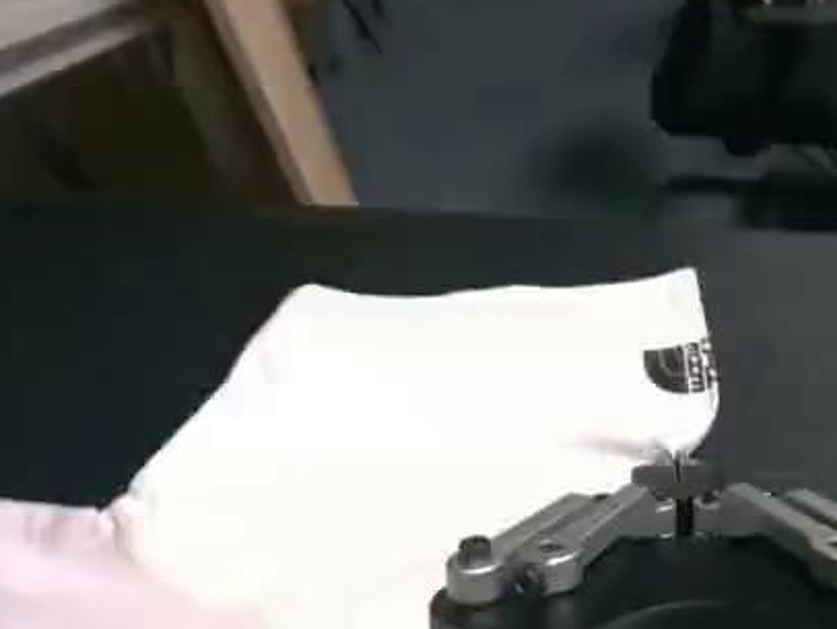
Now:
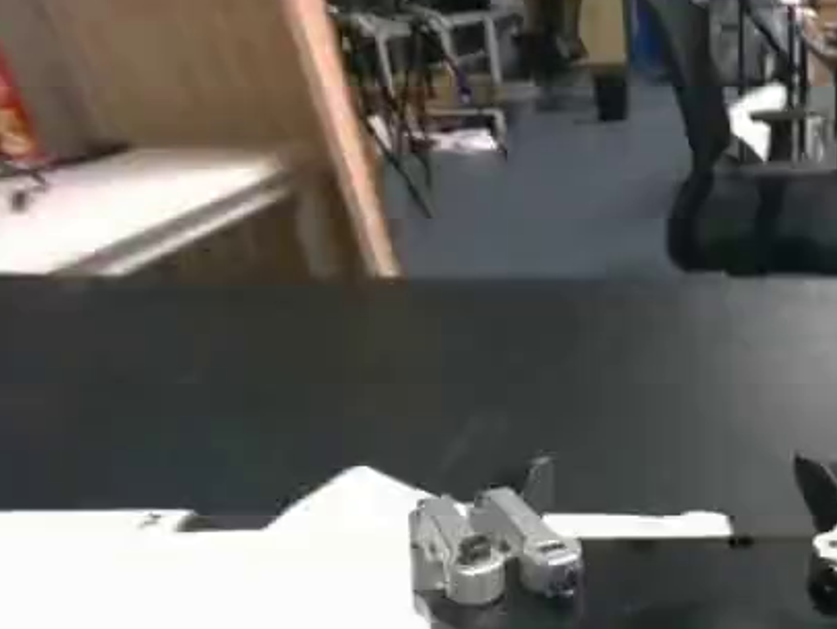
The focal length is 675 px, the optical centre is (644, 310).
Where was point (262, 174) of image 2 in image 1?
[100, 3]
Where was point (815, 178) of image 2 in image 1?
out of view
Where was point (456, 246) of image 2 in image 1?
[412, 88]
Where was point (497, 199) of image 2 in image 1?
[459, 31]
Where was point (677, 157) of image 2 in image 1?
out of view
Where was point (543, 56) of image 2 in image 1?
out of view
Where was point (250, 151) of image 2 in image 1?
out of view
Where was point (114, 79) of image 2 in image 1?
out of view
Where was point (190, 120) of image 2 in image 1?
out of view
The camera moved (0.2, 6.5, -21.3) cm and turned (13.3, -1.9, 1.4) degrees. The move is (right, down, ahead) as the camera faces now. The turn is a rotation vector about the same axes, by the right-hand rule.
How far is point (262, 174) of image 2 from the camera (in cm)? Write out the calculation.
Same point in image 1: (100, 3)
Lens distortion: too large to triangulate
Estimated depth: about 105.8 cm
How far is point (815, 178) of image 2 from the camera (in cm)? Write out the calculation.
Same point in image 1: out of view, so can't triangulate
Estimated depth: about 140.3 cm
